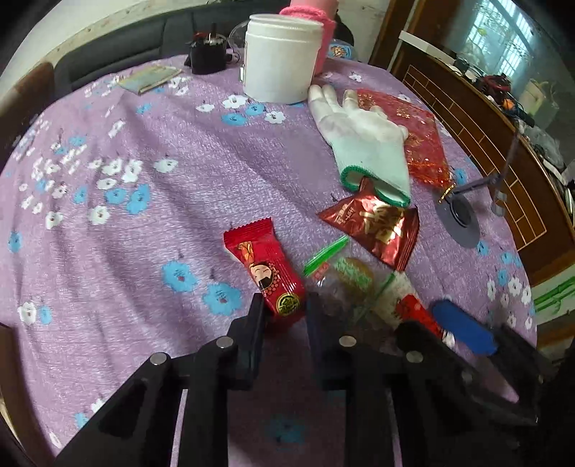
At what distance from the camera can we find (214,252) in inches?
5.26

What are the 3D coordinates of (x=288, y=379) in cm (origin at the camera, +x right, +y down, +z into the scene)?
(0.2, 7.8, 10.8)

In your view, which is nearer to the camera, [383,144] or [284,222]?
[284,222]

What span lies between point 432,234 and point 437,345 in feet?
0.406

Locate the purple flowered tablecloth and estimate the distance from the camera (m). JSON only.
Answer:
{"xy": [108, 252], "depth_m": 0.120}

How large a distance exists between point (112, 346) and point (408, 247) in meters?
0.209

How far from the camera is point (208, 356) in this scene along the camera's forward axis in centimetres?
7.0

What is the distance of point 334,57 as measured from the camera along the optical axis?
0.326 metres

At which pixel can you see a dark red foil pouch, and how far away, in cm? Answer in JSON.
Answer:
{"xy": [374, 223], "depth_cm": 14.0}

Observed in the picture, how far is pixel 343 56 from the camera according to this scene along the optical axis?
68.1cm

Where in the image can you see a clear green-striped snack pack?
(341, 277)

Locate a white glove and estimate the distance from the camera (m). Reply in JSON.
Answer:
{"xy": [359, 144], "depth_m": 0.173}

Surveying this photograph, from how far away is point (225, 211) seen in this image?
0.146 m

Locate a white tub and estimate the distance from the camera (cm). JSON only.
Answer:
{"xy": [280, 58], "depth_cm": 16.6}

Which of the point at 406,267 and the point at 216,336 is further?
the point at 406,267

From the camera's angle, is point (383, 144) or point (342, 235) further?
point (383, 144)

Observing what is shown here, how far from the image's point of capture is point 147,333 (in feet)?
0.345

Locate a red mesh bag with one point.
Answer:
(417,137)

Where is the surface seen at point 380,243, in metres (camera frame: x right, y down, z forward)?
(0.064, 0.001, 0.141)

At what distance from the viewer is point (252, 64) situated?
0.588ft

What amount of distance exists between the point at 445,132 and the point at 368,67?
227mm

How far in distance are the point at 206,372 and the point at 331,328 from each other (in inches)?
2.09

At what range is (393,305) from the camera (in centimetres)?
12.5
